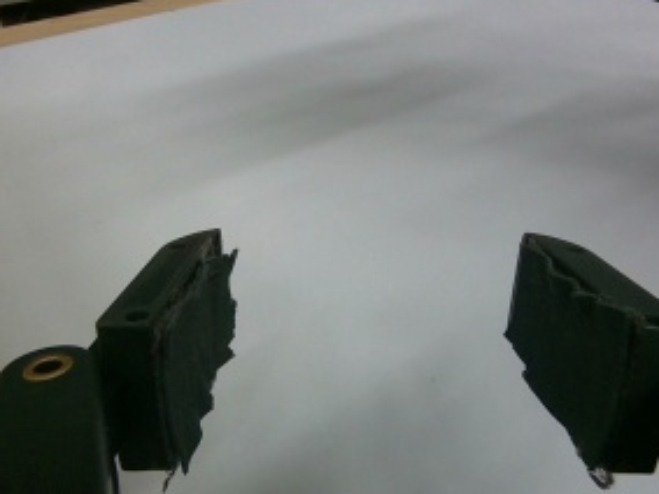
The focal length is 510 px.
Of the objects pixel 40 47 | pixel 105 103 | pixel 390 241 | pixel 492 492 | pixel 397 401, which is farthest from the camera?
pixel 40 47

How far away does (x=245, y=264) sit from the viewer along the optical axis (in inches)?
8.87

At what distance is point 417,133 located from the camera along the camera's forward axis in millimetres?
307

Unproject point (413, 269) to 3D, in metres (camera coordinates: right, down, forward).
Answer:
(0.037, 0.010, 0.227)

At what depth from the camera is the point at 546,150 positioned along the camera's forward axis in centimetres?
30.0

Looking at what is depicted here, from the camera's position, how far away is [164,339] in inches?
2.86

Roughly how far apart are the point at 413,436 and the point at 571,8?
1.520ft

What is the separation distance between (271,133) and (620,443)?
0.258 meters

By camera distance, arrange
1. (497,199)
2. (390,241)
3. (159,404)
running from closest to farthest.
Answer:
(159,404)
(390,241)
(497,199)

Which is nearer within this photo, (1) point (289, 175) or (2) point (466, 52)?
(1) point (289, 175)

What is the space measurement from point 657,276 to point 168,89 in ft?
0.987

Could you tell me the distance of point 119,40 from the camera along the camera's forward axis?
1.273 feet

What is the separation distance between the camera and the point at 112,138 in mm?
292

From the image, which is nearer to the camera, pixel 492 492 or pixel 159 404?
pixel 159 404

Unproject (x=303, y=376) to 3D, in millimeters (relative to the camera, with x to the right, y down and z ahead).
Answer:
(-9, 48, 186)

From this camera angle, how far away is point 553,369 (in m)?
0.089

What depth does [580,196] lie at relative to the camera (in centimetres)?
27.0

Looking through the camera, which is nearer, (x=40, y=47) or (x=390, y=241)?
(x=390, y=241)

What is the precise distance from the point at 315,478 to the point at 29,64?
351 mm

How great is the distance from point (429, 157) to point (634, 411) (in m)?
0.230

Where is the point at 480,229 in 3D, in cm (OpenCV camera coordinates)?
(7.4, -0.8, 24.7)

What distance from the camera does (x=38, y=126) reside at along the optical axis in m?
0.299

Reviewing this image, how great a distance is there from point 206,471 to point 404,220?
14.6 cm
